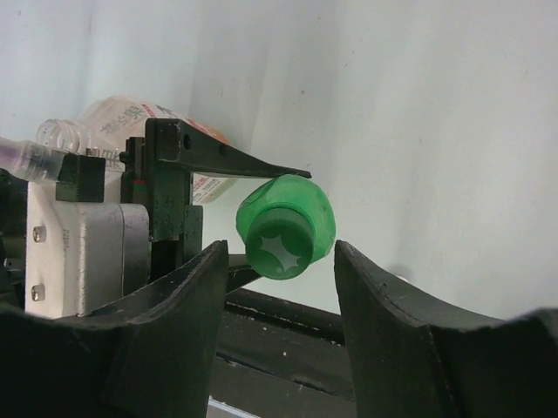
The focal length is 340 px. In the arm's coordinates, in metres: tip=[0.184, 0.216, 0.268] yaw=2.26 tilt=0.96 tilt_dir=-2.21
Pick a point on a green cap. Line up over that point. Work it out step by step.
Green cap: at (280, 239)
Going straight down, the gripper lands at: (280, 249)
Gap right in the picture ≈ 0.001 m
Gap up in the picture ≈ 0.004 m
Picture right, in the arm's axes = (cos(yaw), sin(yaw)) = (cos(2.26), sin(2.26)) = (-0.636, 0.772)
Picture up, in the arm's axes = (-sin(yaw), cos(yaw)) = (-0.772, -0.636)
Move = gap right × picture right + gap up × picture up = 0.001 × (-0.636, 0.772) + 0.004 × (-0.772, -0.636) = (-0.004, -0.002) m
Goal = tip + move = (0.184, 0.216) + (-0.004, -0.002) = (0.180, 0.214) m
Length of the move = √((-0.004)² + (-0.002)²) = 0.004 m
Lined up already (within 0.02 m)? 0.004 < 0.02, so yes
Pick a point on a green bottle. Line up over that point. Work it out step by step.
Green bottle: at (285, 221)
Going straight down, the gripper lands at: (280, 249)
Gap right in the picture ≈ 0.005 m
Gap up in the picture ≈ 0.012 m
Picture right, in the arm's axes = (cos(yaw), sin(yaw)) = (cos(2.26), sin(2.26)) = (-0.636, 0.772)
Picture up, in the arm's axes = (-sin(yaw), cos(yaw)) = (-0.772, -0.636)
Move = gap right × picture right + gap up × picture up = 0.005 × (-0.636, 0.772) + 0.012 × (-0.772, -0.636) = (-0.012, -0.004) m
Goal = tip + move = (0.184, 0.216) + (-0.012, -0.004) = (0.172, 0.212) m
Length of the move = √((-0.012)² + (-0.004)²) = 0.013 m
Lined up already (within 0.02 m)? 0.013 < 0.02, so yes
